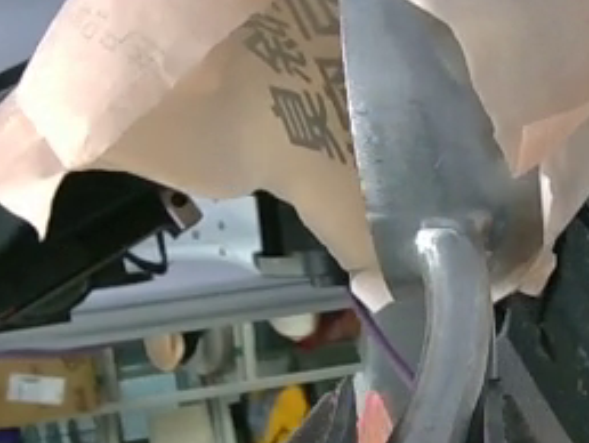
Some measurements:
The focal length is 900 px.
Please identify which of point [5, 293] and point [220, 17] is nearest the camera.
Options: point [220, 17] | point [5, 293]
point [220, 17]
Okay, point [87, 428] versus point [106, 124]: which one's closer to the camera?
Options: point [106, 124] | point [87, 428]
point [106, 124]
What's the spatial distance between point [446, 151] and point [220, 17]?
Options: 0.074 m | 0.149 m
0.074 m
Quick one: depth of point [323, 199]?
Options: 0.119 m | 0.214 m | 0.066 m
0.214 m
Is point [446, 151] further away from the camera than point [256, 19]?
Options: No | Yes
No
